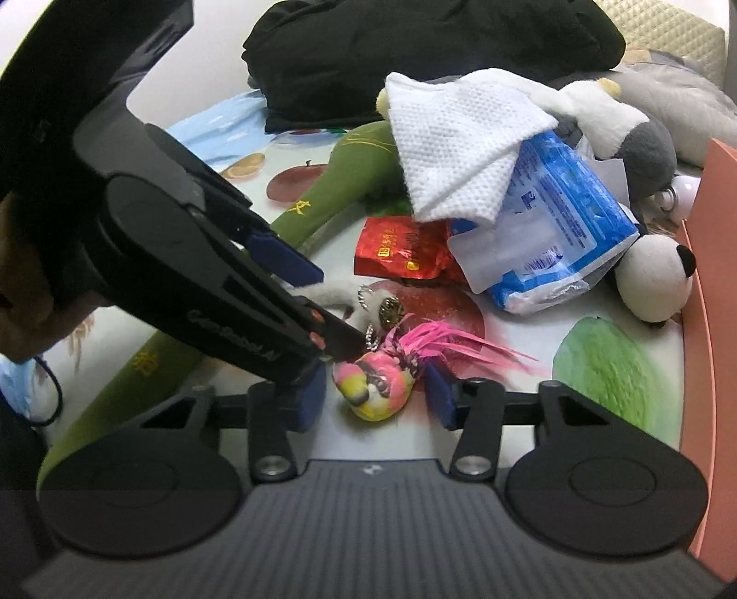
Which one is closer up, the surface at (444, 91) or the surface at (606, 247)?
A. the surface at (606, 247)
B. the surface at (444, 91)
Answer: A. the surface at (606, 247)
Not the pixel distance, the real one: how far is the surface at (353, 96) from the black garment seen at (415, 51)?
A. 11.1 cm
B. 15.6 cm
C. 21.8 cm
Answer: A. 11.1 cm
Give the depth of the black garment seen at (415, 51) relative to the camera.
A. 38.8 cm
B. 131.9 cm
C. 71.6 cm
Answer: A. 38.8 cm
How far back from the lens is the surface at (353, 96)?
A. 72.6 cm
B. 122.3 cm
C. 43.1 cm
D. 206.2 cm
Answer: C. 43.1 cm
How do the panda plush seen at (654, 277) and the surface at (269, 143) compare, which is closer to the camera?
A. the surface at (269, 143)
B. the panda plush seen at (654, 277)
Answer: B. the panda plush seen at (654, 277)
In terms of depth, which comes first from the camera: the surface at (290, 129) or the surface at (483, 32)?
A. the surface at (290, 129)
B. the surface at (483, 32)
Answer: B. the surface at (483, 32)
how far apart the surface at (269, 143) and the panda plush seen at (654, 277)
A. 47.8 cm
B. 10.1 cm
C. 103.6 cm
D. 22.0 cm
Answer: A. 47.8 cm
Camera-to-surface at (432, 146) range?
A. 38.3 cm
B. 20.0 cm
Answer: B. 20.0 cm
